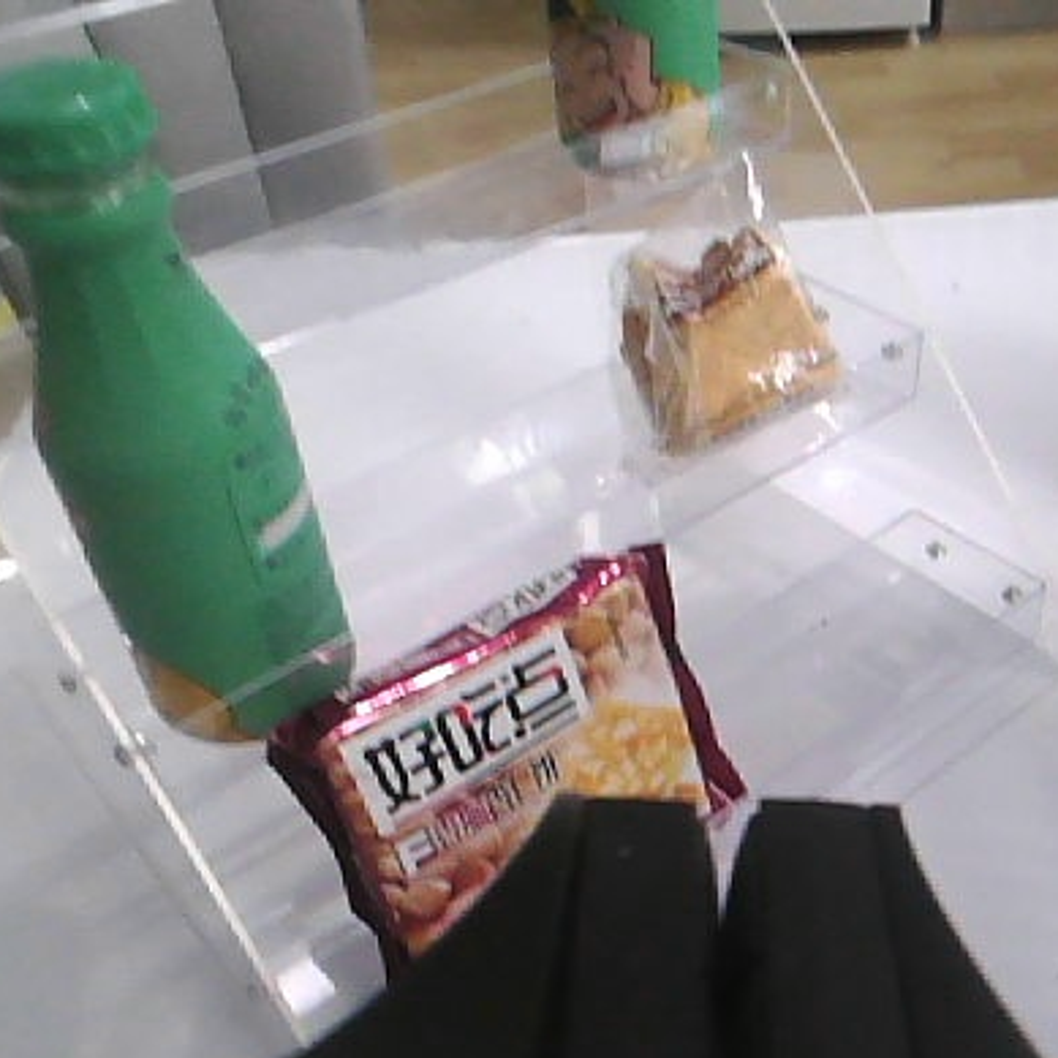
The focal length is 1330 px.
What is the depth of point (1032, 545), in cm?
64.7
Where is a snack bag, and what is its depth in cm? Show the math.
Position in the image: (428, 768)
Opposite edges: (329, 844), (687, 665)
Size in the image = √((687 - 329)² + (844 - 665)²) = 400 px
Physical size ≈ 13.6 cm
Distance = focal length × physical size / size in the image = 1330 × 13.6 / 400 = 45.2 cm
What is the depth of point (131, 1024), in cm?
46.7
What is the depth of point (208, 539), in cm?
37.6
